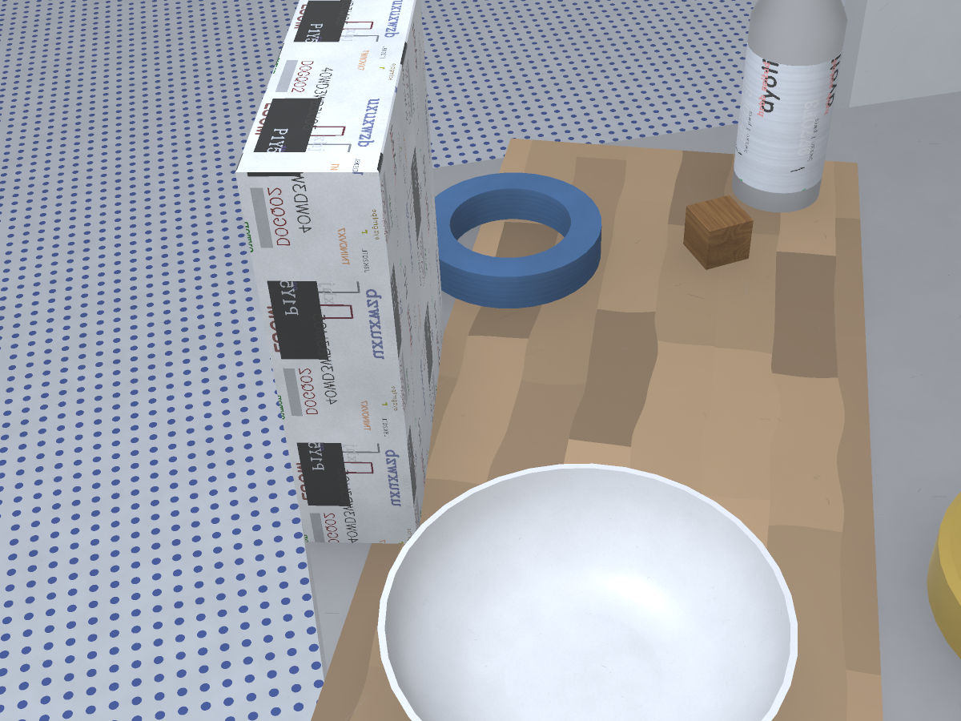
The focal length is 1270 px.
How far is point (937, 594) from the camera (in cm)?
57.5
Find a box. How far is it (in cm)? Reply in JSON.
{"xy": [349, 263], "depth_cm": 51.7}
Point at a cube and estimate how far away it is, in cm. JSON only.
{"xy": [717, 231], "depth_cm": 77.3}
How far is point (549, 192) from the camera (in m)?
0.819
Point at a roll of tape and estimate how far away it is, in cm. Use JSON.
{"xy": [517, 273], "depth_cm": 75.5}
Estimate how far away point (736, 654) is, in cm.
55.1
